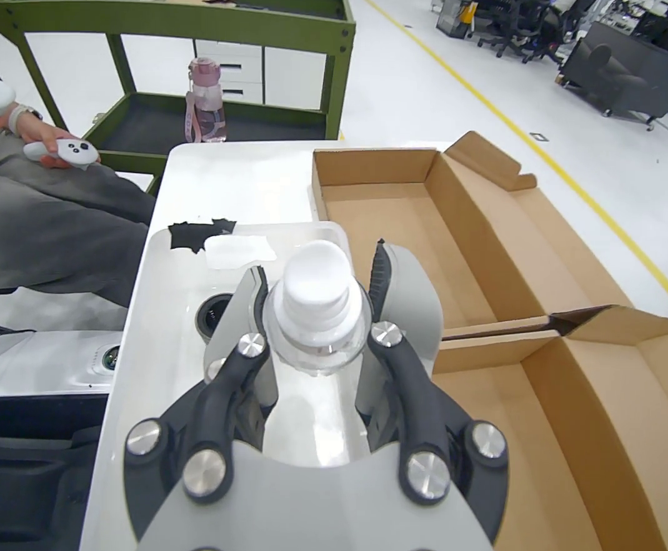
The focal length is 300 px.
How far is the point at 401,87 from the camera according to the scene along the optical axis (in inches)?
90.71

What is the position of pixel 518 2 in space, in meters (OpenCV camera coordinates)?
(1.912, -2.832, 2.816)

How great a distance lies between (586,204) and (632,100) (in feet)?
6.277

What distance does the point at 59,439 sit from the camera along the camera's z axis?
56.8 centimetres

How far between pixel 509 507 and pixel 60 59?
354.7cm

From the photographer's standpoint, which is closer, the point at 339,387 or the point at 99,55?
the point at 339,387

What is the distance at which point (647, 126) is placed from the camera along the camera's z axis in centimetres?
265.6

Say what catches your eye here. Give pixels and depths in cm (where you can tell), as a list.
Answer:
- green cart [190,19]: 49.9 cm
- white stepped cap [316,309]
- black ring [214,317]
- clear plastic tray [149,288]

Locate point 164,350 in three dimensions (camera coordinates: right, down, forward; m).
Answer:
(-0.183, 0.080, 0.316)

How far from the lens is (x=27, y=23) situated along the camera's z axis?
494mm

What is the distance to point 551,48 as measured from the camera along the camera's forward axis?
10.302 feet

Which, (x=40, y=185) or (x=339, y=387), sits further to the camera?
(x=40, y=185)

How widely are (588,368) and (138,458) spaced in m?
0.373

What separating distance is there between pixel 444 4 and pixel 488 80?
183.8 cm

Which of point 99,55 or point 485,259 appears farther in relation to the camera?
point 99,55

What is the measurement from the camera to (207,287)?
1.209 feet

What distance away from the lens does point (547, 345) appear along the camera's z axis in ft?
1.028

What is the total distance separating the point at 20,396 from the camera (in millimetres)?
464
